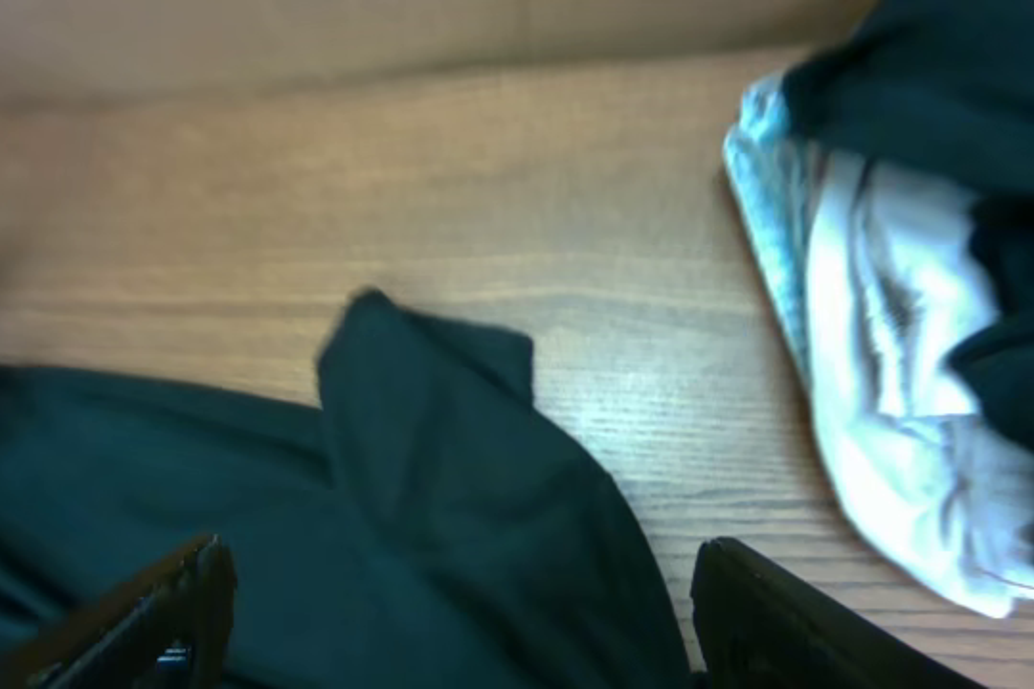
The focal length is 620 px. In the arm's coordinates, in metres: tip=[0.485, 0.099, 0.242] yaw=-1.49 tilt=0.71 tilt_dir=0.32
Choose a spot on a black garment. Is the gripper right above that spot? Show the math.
Black garment: pixel (422, 519)
Spot straight below the gripper: (551, 525)
Offset right in the image: about -0.067 m
Offset up in the image: about 0.002 m
Image right, in the arm's axes = (cos(yaw), sin(yaw)) = (cos(-1.49), sin(-1.49)) = (0.081, -0.997)
Image up, in the arm's axes = (-sin(yaw), cos(yaw)) = (0.997, 0.081)
Move = offset right * image right + offset up * image up = -0.067 * (0.081, -0.997) + 0.002 * (0.997, 0.081) = (-0.003, 0.067) m
New position = tip + move = (0.485, 0.099) + (-0.003, 0.067) = (0.482, 0.166) m
Length of the move = sqrt((-0.003)^2 + 0.067^2) = 0.067 m
Lined up (within 0.02 m)? 0.067 >= 0.02, so no
